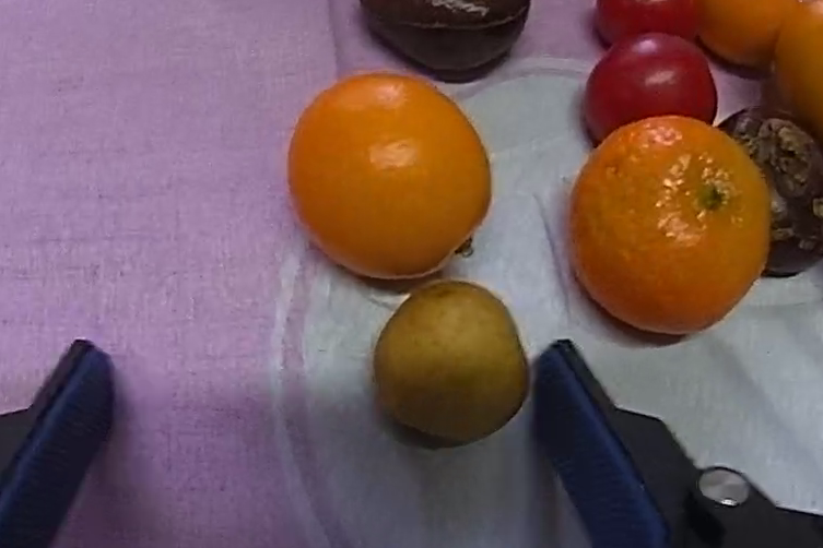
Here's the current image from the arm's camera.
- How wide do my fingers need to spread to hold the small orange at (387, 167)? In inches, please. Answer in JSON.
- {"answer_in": 1.5}
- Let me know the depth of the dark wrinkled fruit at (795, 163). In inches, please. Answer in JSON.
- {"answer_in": 5.1}
